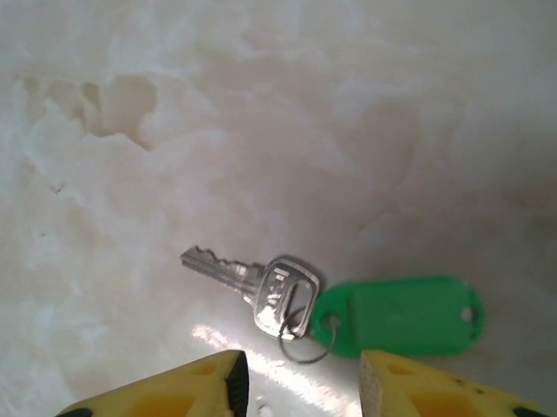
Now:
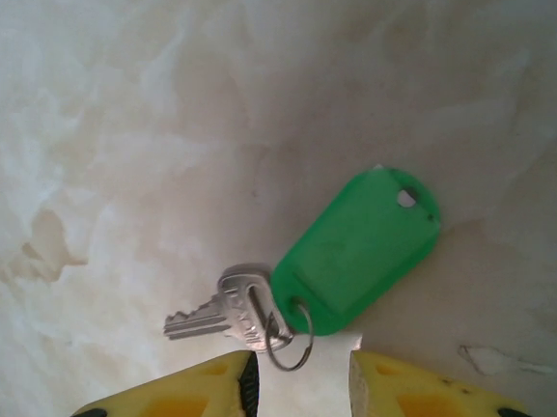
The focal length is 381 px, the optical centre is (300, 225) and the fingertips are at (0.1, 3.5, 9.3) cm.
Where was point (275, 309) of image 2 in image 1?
[306, 310]
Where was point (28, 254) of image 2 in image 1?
[86, 94]
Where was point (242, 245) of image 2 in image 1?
[316, 249]
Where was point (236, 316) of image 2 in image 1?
[267, 291]
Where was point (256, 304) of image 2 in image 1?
[291, 295]
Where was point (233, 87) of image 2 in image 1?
[409, 155]
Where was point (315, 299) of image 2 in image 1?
[347, 326]
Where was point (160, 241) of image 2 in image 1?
[245, 192]
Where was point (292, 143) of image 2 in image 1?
[419, 222]
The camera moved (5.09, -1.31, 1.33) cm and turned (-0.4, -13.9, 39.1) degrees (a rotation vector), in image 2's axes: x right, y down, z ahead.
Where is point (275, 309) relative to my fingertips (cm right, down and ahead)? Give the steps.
Same point in image 1: (306, 310)
Lens distortion: small
With the camera's turn undone = (306, 310) rotated by (0.4, 13.9, -39.1) degrees = (448, 256)
Shift in x = 448 - 275 = 173 px
Pixels from centre = 448 - 300 = 148 px
Depth = (focal length * move right - pixels from centre * move ahead) / shift = (381 * 5.09 - 148 * 1.33) / 173 = (1939.29 - 196.84) / 173 = 1742.45 / 173 = 10.1 cm
Right of the camera = (x - centre x) * depth / focal length = (275 - 300) * 10.1 / 381 = -0.7 cm
Down from the camera = (y - centre y) * depth / focal length = (309 - 225) * 10.1 / 381 = 2.2 cm
Offset = (right, down, depth) - fingertips = (-0.7, 2.2, 10.1) - (0.1, 3.5, 9.3) = (-0.8, -1.3, 0.8) cm
Would the fingertips close on that exact spot? maybe
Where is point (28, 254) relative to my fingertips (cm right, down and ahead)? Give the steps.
Same point in image 1: (86, 94)
Lens distortion: small
With the camera's turn undone = (86, 94) rotated by (0.4, 13.9, -39.1) degrees = (159, 224)
Shift in x = 159 - 28 = 131 px
Pixels from centre = 159 - 300 = -141 px
Depth = (focal length * move right - pixels from centre * move ahead) / shift = (381 * 5.09 - (-141) * 1.33) / 131 = (1939.29 - (-187.53)) / 131 = 2126.82 / 131 = 16.2 cm
Right of the camera ~ -11.7 cm
Down from the camera ~ 1.3 cm
Offset = (right, down, depth) - fingertips = (-11.7, 1.3, 16.2) - (0.1, 3.5, 9.3) = (-11.8, -2.2, 6.9) cm
Would the fingertips close on that exact spot? no
